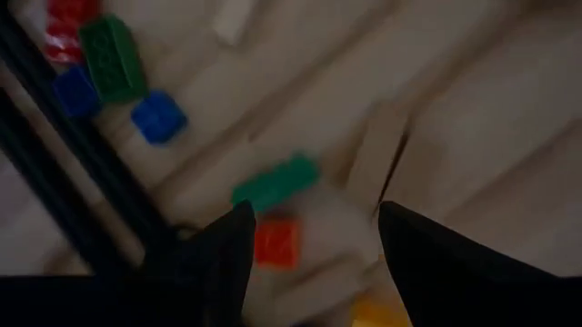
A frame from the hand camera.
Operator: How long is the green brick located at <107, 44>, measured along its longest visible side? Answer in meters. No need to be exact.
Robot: Roughly 0.07 m
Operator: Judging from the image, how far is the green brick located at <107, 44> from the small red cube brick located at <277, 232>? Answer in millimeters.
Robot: Roughly 201 mm
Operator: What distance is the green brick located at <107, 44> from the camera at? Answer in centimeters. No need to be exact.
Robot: Roughly 23 cm
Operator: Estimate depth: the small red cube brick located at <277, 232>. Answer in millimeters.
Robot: Roughly 216 mm
